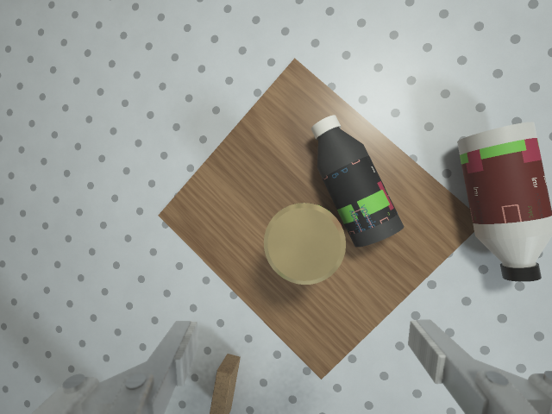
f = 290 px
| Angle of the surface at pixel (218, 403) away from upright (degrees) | 90° |
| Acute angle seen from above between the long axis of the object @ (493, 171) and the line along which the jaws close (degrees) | 80° |
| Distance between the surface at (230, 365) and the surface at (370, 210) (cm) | 24.3 cm |
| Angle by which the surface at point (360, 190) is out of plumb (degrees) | 89° |
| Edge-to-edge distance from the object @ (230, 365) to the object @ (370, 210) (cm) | 19.9 cm |
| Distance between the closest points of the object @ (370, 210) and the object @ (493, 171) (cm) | 6.9 cm |
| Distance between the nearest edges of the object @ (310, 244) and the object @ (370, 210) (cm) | 0.7 cm |
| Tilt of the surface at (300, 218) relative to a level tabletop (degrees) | 0° |
